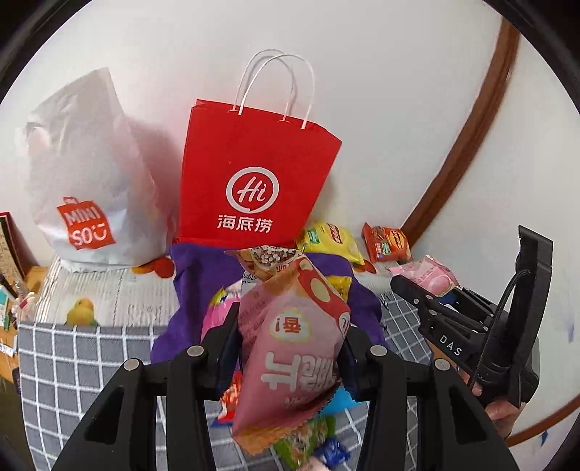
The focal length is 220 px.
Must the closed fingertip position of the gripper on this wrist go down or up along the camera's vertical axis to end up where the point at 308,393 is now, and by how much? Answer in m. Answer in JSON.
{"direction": "down", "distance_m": 0.019}

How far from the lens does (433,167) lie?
542mm

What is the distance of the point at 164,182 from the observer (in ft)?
1.243

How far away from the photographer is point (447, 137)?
1.525 feet

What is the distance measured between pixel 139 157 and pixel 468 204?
2.664ft

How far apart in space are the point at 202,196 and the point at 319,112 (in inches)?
10.65

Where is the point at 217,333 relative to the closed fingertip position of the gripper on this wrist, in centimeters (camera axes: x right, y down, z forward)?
(-2.9, 0.0, -4.3)

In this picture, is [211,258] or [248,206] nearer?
[248,206]

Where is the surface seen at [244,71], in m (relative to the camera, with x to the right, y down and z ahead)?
(-0.067, -0.296, 0.273)

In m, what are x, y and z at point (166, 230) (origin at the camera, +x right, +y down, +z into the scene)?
(-0.214, -0.037, 0.360)

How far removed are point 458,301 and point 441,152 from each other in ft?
1.850

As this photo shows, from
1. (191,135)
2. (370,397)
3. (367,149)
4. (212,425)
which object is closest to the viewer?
(370,397)

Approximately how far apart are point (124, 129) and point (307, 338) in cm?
31.6

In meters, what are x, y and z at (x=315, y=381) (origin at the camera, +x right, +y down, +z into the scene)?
(0.011, 0.049, 0.074)

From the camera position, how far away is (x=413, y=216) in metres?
0.668

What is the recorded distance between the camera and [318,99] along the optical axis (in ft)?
1.130

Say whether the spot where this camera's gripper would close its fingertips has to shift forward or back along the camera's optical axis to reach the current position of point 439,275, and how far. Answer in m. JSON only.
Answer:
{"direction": "forward", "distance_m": 0.038}

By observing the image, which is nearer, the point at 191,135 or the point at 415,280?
the point at 415,280

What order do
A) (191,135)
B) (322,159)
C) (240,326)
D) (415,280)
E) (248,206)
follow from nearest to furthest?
(240,326), (415,280), (191,135), (322,159), (248,206)

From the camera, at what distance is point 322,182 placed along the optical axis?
0.355 meters

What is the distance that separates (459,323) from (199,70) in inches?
17.97

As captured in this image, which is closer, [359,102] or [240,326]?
[240,326]

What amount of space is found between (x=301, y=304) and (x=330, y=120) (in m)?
0.418

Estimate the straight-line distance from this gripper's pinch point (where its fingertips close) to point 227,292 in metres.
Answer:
0.192

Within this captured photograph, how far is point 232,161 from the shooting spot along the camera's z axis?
0.971 feet

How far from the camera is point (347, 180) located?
511 mm

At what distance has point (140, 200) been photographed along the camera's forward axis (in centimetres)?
26.7
